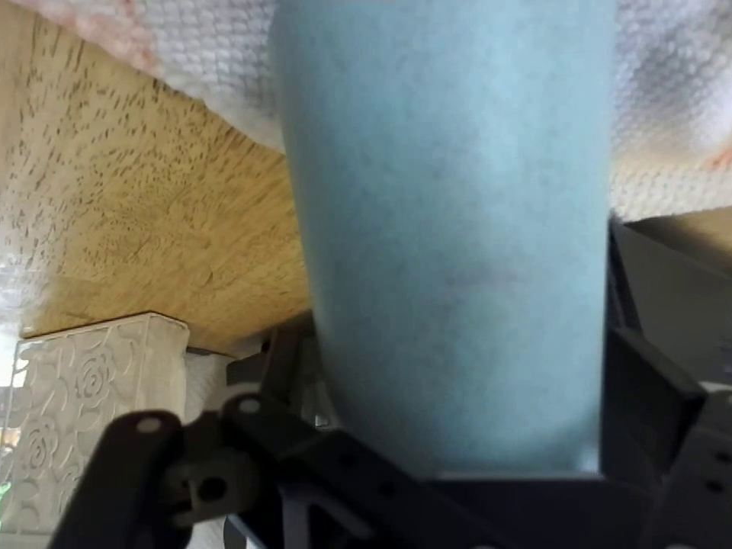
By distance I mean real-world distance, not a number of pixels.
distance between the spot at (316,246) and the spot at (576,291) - 57 millimeters.
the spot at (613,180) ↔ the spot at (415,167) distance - 164 millimeters.
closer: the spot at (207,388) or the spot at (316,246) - The spot at (316,246).
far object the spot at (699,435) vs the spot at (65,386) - The spot at (65,386).
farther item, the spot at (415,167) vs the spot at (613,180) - The spot at (613,180).
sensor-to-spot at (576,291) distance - 120 millimeters.
